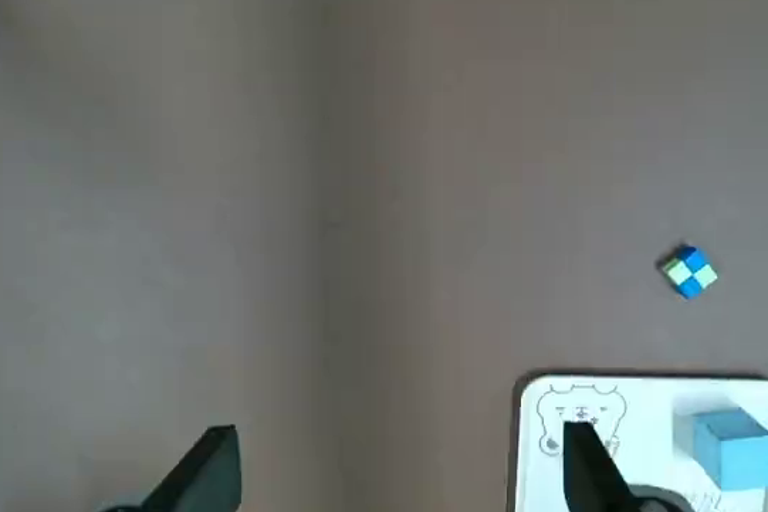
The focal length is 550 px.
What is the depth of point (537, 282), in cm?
61.0
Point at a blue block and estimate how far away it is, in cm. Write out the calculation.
Pixel: (733, 447)
Endpoints: (734, 409), (734, 490)
Size in the image = 490 − 409 = 81 px
Actual size ≈ 8.6 cm
Distance = focal length × actual size ÷ size in the image = 550 × 8.6 ÷ 81 = 58.4 cm
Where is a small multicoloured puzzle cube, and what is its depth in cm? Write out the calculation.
Pixel: (687, 267)
Endpoints: (674, 254), (704, 288)
Size in the image = √((704 − 674)² + (288 − 254)²) = 45 px
Actual size ≈ 4.8 cm
Distance = focal length × actual size ÷ size in the image = 550 × 4.8 ÷ 45 = 58.7 cm
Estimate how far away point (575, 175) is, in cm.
59.1
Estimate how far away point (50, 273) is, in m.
0.61
